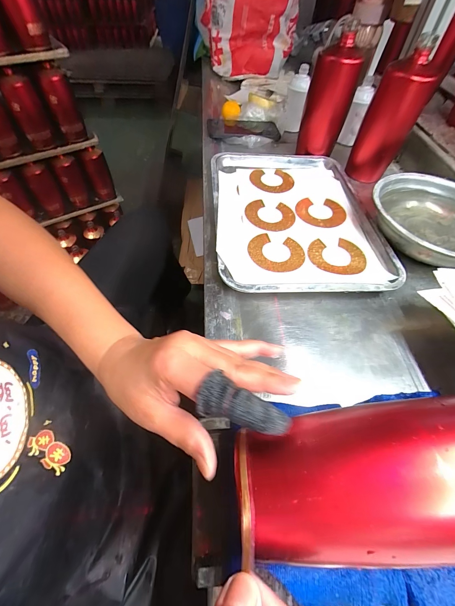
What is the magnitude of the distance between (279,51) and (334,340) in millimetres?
986

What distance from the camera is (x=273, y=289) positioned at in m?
0.340

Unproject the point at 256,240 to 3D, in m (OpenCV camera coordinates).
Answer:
(0.045, -0.095, 0.411)

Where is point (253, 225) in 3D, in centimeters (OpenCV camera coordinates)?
(4.1, -12.5, 43.4)

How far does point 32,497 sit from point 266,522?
16.5cm

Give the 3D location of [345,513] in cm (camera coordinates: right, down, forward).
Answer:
(6.6, 11.7, 15.1)

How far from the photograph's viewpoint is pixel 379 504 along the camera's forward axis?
0.151 metres

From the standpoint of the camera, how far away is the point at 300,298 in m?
0.357

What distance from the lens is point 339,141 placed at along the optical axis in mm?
634

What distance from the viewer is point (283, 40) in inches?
32.91

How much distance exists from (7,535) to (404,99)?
2.279 ft

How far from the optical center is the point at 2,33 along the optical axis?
663 millimetres

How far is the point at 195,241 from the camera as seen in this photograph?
4.438 feet

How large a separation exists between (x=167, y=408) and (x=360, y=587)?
0.162m

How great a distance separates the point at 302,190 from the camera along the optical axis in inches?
19.77

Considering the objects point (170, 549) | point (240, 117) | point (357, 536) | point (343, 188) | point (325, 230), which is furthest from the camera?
point (240, 117)

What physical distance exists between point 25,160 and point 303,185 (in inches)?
35.26

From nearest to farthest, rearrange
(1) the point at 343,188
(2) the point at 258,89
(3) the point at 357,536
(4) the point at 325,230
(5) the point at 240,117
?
1. (3) the point at 357,536
2. (4) the point at 325,230
3. (1) the point at 343,188
4. (5) the point at 240,117
5. (2) the point at 258,89

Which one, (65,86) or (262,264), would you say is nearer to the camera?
(262,264)

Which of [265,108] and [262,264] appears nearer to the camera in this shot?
[262,264]

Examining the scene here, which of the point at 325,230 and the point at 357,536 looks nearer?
the point at 357,536

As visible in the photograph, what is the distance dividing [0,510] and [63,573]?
3.79 inches

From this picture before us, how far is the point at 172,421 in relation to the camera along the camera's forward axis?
188 mm
